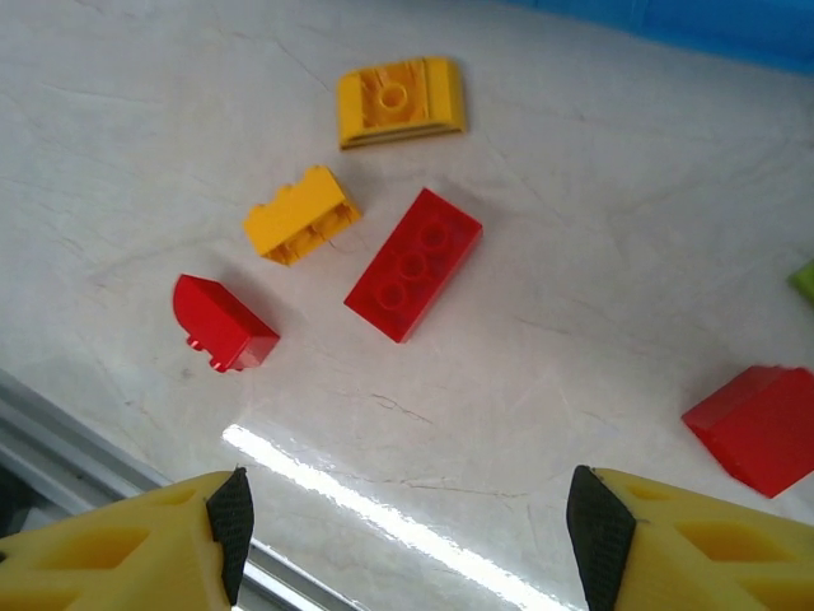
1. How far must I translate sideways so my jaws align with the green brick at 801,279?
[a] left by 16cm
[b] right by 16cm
b
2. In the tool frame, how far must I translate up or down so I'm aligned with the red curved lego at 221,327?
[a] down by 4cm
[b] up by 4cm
a
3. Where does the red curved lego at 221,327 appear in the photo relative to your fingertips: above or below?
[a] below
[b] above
b
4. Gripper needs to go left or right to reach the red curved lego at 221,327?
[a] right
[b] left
b
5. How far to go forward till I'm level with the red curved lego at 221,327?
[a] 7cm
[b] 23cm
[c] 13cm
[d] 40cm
c
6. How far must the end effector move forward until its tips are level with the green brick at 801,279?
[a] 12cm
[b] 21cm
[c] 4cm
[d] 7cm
a
